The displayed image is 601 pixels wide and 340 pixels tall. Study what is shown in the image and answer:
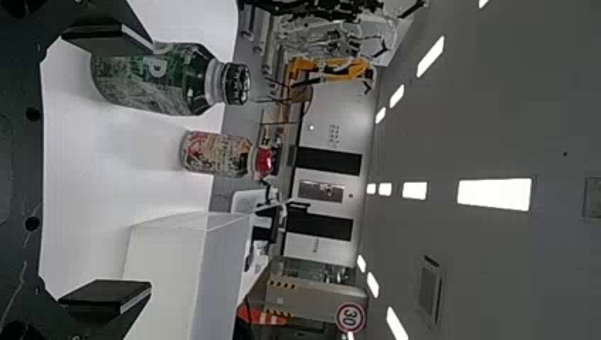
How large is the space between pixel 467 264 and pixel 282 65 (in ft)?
14.319

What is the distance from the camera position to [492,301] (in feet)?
9.106

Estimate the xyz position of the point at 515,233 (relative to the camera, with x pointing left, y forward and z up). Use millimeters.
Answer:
(-1831, 2597, -549)

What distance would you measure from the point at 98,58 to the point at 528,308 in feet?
10.017

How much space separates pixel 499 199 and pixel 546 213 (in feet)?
1.914

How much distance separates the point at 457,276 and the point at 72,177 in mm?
4005

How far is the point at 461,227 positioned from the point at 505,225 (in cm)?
84.1

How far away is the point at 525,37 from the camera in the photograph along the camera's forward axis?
2916 millimetres

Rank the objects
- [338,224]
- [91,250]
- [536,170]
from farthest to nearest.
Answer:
[338,224], [536,170], [91,250]

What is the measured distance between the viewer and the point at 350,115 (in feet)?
30.243

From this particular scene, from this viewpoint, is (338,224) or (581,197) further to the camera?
(338,224)

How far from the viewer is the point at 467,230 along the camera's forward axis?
3.443m

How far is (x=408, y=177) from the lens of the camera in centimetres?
605.4

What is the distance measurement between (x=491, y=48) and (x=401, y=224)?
354.9 centimetres

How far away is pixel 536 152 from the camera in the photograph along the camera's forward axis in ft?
8.160

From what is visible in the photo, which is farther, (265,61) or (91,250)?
(265,61)

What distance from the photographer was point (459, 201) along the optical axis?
144.27 inches

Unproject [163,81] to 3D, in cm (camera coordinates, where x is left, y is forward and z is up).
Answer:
(11.5, 25.7, 7.4)

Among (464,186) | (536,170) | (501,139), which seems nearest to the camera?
(536,170)

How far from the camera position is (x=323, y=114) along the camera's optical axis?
929.4 cm

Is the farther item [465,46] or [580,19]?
[465,46]

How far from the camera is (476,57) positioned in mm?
3880

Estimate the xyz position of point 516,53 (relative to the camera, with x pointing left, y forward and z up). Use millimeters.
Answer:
(-2139, 3012, 1151)
